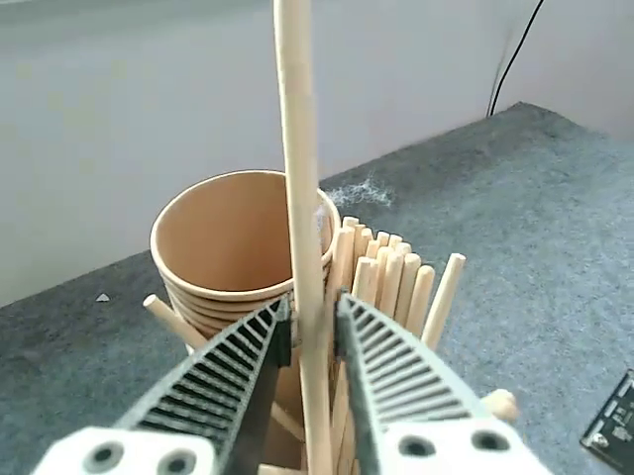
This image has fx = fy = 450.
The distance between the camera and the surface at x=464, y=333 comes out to 35.6 cm.
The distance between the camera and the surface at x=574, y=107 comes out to 78.6 cm.
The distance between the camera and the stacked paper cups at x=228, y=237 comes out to 21.9 cm.
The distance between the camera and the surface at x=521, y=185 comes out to 51.9 cm.
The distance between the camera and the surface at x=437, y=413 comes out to 8.3 cm.
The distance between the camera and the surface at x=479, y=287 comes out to 39.6 cm.
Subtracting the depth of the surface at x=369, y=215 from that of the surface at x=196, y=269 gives -28.1 cm.
